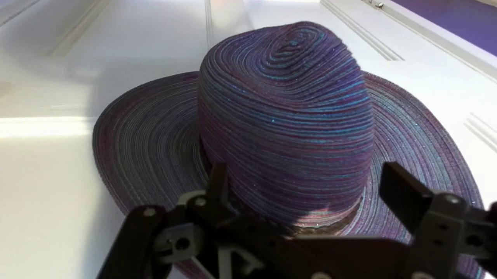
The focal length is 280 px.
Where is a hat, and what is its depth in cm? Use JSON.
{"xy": [280, 112], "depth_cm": 18.9}
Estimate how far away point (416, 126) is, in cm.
27.6
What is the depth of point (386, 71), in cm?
52.2
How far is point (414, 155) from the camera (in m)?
0.256
